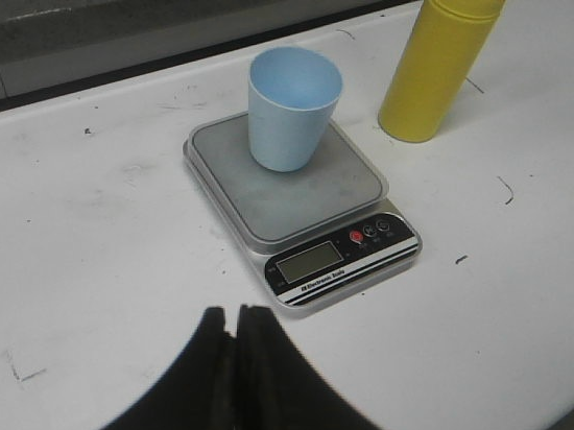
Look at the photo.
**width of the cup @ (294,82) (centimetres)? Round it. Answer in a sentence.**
The cup @ (294,82) measures 7 centimetres across.

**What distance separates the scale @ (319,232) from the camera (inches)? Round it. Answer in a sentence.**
From the lens, the scale @ (319,232) is about 17 inches away.

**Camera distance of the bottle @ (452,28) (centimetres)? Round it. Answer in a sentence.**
From the lens, the bottle @ (452,28) is about 44 centimetres away.

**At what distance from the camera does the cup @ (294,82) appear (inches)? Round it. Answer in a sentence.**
The cup @ (294,82) lies at roughly 17 inches from the camera.

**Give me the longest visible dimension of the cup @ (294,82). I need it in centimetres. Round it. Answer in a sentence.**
The physical length of the cup @ (294,82) comes to roughly 10 centimetres.

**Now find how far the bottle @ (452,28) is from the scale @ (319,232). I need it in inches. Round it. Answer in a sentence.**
distance from the scale @ (319,232) to the bottle @ (452,28) is roughly 8 inches

